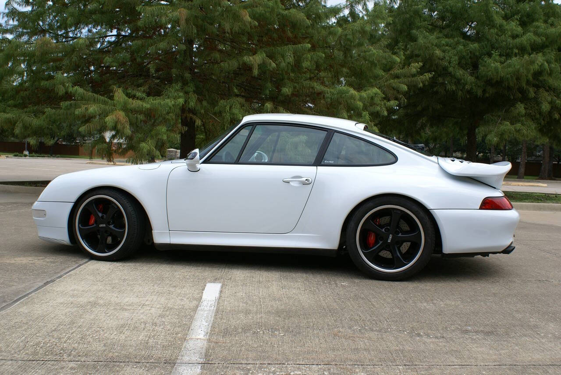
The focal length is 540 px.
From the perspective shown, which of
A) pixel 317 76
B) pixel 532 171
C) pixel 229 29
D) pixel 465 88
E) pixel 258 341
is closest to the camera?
pixel 258 341

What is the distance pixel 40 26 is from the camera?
11.3 m

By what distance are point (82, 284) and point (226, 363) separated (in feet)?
6.11

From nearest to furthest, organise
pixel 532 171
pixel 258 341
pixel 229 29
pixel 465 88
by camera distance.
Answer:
pixel 258 341, pixel 229 29, pixel 465 88, pixel 532 171

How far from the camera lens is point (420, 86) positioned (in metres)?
12.9

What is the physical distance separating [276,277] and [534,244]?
406cm

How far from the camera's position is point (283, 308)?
12.1 ft

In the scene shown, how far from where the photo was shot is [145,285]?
417cm

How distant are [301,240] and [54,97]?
8551 millimetres

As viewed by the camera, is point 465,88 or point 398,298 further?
point 465,88

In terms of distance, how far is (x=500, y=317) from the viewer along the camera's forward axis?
11.9 ft

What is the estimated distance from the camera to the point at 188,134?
12.2m

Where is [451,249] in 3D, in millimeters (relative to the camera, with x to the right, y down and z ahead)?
(1415, 513, 4434)

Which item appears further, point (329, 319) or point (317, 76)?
point (317, 76)

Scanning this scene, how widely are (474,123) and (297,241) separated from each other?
1356 centimetres

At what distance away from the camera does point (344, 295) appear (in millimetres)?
4090

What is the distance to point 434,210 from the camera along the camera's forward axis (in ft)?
14.4

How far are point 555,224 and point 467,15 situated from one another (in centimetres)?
782

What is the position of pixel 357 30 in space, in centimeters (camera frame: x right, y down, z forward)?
(159, -324, 1103)

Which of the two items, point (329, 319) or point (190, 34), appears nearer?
point (329, 319)

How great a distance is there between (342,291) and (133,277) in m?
1.71

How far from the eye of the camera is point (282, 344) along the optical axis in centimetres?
302

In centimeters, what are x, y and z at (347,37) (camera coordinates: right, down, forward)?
(138, -310, 1110)
